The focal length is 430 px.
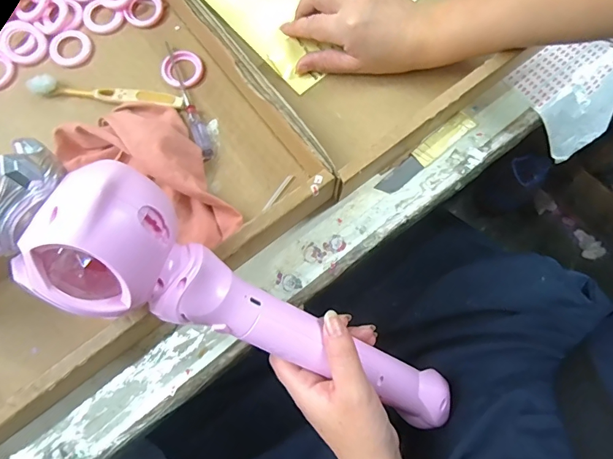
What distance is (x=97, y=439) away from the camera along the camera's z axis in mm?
339

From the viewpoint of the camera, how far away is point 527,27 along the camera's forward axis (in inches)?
12.76

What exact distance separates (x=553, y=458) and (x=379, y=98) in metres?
0.308

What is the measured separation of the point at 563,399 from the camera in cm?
25.0

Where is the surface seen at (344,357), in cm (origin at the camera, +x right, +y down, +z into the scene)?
(2.7, 8.9, 29.5)

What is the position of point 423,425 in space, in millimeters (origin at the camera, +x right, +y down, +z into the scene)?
(100, 167, 358)

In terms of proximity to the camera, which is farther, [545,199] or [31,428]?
[545,199]

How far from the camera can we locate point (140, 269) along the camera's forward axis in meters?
0.238

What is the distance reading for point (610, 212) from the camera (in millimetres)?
899

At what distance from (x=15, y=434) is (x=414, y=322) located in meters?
0.355

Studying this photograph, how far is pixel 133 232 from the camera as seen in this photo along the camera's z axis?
0.232 meters

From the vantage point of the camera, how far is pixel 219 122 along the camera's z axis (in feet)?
1.294

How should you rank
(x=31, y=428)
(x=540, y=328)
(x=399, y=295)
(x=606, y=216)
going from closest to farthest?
(x=31, y=428), (x=540, y=328), (x=399, y=295), (x=606, y=216)

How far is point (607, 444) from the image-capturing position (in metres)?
0.212

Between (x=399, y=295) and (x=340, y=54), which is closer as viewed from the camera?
(x=340, y=54)

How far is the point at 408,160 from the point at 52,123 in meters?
0.325

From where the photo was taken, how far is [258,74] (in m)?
0.351

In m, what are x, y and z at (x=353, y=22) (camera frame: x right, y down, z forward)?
(0.039, -0.172, 0.351)

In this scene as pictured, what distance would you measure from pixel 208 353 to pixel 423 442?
0.650ft

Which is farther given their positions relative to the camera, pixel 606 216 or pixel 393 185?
pixel 606 216

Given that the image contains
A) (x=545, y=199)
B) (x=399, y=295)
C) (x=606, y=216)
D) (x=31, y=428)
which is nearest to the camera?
(x=31, y=428)

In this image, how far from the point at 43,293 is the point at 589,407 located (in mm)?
305

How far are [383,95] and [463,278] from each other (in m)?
0.208
